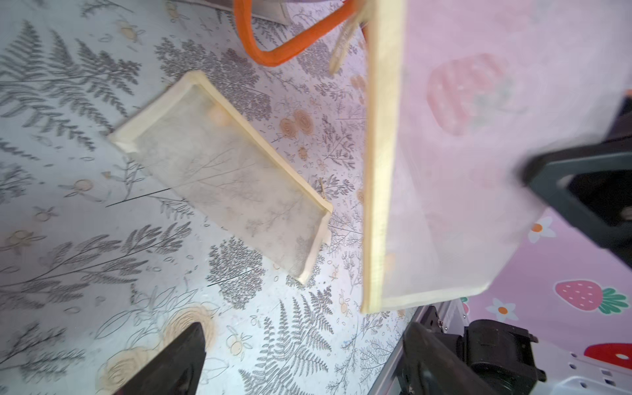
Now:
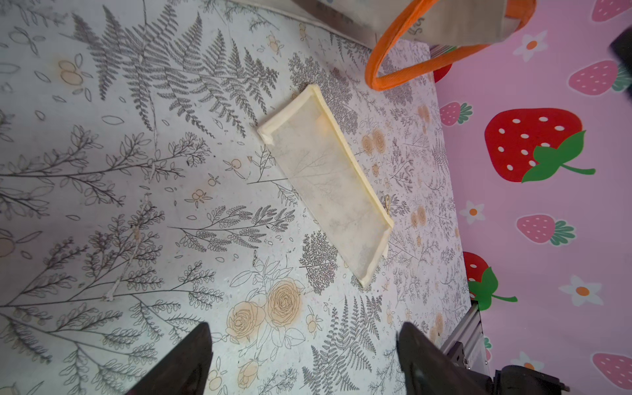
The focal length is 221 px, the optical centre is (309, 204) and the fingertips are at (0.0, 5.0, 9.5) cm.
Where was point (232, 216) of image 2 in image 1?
[86, 252]
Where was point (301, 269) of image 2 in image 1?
[211, 287]
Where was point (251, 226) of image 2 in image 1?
[121, 256]
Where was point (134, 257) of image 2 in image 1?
out of view
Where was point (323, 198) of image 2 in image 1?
[231, 199]
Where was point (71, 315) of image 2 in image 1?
out of view
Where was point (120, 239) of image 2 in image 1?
out of view
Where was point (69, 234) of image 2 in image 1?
out of view
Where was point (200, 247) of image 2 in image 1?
[33, 303]
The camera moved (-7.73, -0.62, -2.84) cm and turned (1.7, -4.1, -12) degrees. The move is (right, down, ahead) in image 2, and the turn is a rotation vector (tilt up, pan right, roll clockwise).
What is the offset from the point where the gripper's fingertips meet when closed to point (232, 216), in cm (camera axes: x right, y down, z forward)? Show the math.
In image 1: (86, 252)
Lens distortion: small
With the camera's turn undone = (86, 252) rotated by (-1.7, 4.1, 12) degrees = (110, 212)
Shift in x = 110 − 232 = -122 px
Pixels from centre = 110 − 309 = -199 px
Depth = (focal length × move right − pixels from centre × move ahead) / shift = (221 × (-7.73) − (-199) × (-2.84)) / (-122) = (-1708.33 − 565.16) / (-122) = -2273.49 / (-122) = 18.6 cm
Right of the camera = (x − centre x) × depth / focal length = (232 − 309) × 18.6 / 221 = -6.5 cm
Down from the camera = (y − centre y) × depth / focal length = (216 − 204) × 18.6 / 221 = 1.0 cm
Offset = (right, down, depth) − fingertips = (-6.5, 1.0, 18.6) − (0.0, 5.0, 9.5) = (-6.5, -4.0, 9.1) cm
Between the fingers? no
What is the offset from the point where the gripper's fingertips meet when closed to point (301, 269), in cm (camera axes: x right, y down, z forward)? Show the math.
In image 1: (211, 287)
Lens distortion: small
With the camera's turn undone = (211, 287) rotated by (-1.7, 4.1, 12) degrees = (213, 272)
Shift in x = 213 − 301 = -88 px
Pixels from centre = 213 − 309 = -96 px
Depth = (focal length × move right − pixels from centre × move ahead) / shift = (221 × (-7.73) − (-96) × (-2.84)) / (-88) = (-1708.33 − 272.64) / (-88) = -1980.97 / (-88) = 22.5 cm
Right of the camera ≈ -0.7 cm
Down from the camera ≈ 6.1 cm
Offset = (right, down, depth) − fingertips = (-0.7, 6.1, 22.5) − (0.0, 5.0, 9.5) = (-0.7, 1.1, 13.0) cm
Between the fingers? no
